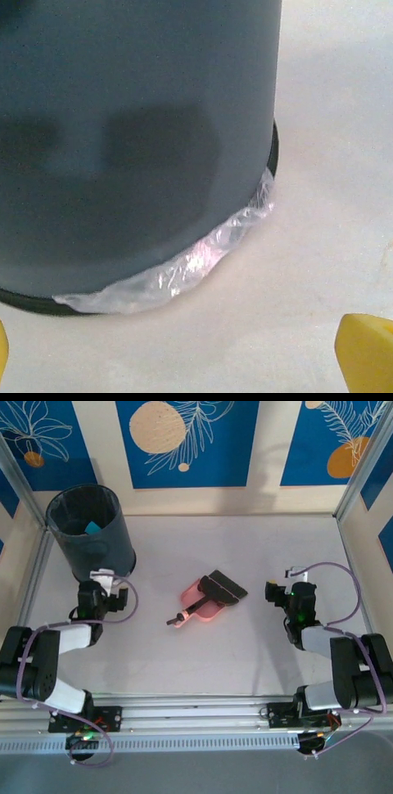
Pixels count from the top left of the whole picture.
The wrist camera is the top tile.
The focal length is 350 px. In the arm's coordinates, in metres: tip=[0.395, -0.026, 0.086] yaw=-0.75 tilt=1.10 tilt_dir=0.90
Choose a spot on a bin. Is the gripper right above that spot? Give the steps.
Bin: pixel (76, 144)
Where the gripper would land: (197, 382)
Offset right in the picture ≈ -0.020 m
Offset up in the picture ≈ 0.042 m
Picture right, in the arm's axes = (cos(yaw), sin(yaw)) = (cos(-0.75), sin(-0.75)) = (0.732, -0.682)
Picture up, in the arm's axes = (-sin(yaw), cos(yaw)) = (0.682, 0.732)
Move = offset right × picture right + offset up × picture up = -0.020 × (0.732, -0.682) + 0.042 × (0.682, 0.732) = (0.014, 0.044) m
Goal = tip + move = (0.395, -0.026) + (0.014, 0.044) = (0.409, 0.018) m
Length of the move = √(0.014² + 0.044²) = 0.046 m
Lined up (within 0.02 m)? 0.046 ≥ 0.02, so no
